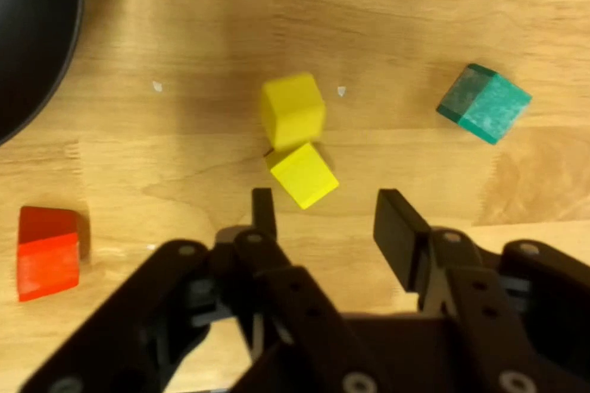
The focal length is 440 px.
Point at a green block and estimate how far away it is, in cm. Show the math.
Position in the image: (490, 106)
Endpoints: (454, 83), (513, 123)
Span in the image = √((513 - 454)² + (123 - 83)²) = 71 px
True span ≈ 4.0 cm
Distance from the camera = focal length × true span / span in the image = 440 × 4.0 / 71 = 24.8 cm
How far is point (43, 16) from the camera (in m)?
0.193
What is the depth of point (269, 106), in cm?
23.4
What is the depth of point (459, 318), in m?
0.086
